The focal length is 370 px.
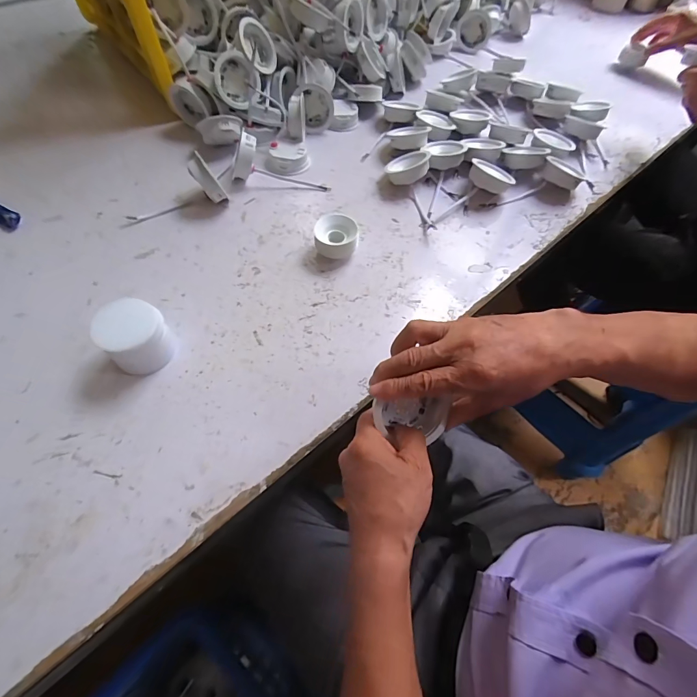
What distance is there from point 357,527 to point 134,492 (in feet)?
0.732

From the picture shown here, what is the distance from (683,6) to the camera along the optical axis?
0.982 metres

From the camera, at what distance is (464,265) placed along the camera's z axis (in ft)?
1.674

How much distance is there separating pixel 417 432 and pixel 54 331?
42.5 cm

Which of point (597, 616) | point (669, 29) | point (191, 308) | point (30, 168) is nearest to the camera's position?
point (597, 616)

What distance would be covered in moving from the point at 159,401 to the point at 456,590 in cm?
35.6

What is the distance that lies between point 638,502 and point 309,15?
1.507 metres

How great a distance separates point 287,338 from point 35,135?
0.594 metres

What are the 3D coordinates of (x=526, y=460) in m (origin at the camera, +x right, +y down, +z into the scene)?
(0.552, 0.348, 1.145)

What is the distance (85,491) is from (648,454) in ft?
5.117

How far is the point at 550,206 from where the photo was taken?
582 millimetres

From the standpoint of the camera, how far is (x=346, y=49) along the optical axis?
666 mm

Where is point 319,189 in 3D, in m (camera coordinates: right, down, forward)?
(-0.045, -0.249, 0.578)

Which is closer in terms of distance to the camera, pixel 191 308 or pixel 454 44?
pixel 191 308

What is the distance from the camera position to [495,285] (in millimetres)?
497

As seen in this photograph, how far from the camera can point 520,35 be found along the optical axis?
911mm

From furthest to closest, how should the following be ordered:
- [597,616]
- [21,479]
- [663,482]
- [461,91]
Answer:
[663,482] → [461,91] → [21,479] → [597,616]

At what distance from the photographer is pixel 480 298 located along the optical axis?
1.580 ft

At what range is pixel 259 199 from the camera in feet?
1.844

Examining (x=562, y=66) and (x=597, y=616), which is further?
(x=562, y=66)

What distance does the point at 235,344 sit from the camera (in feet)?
1.413

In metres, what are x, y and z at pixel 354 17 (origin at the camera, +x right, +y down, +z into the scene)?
(0.011, -0.583, 0.650)
